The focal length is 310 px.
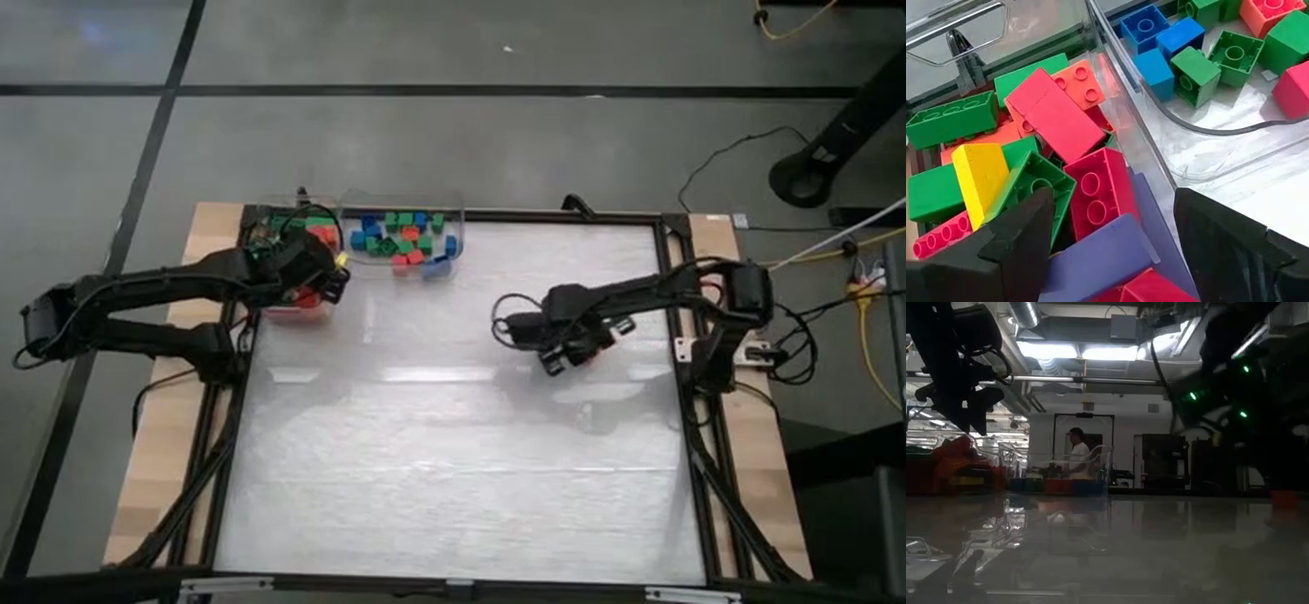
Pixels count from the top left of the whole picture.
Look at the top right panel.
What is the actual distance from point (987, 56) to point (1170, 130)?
7.08 inches

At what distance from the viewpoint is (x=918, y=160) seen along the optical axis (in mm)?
253

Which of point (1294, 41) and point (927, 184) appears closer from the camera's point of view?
point (927, 184)

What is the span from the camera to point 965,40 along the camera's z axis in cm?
28.3

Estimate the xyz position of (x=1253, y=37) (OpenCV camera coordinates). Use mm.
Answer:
(119, -94, 267)

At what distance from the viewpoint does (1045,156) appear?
0.20m

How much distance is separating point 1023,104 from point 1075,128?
0.120ft

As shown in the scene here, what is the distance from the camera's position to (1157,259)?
14.0 centimetres

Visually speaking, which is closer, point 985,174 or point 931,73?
point 985,174

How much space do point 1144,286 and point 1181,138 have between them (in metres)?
0.14

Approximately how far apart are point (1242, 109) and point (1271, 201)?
0.07 metres

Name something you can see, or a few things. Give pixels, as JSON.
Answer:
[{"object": "clear plastic bin", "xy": [958, 32]}]

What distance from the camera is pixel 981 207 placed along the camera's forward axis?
0.509 feet

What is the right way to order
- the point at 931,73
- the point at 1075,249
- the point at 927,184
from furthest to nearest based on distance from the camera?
the point at 931,73
the point at 927,184
the point at 1075,249

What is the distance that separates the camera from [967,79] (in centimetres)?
26.5

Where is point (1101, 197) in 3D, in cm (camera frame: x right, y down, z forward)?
(-0.4, 2.6, 17.3)

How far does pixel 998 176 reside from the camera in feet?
0.56

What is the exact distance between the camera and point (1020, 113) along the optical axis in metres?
0.19
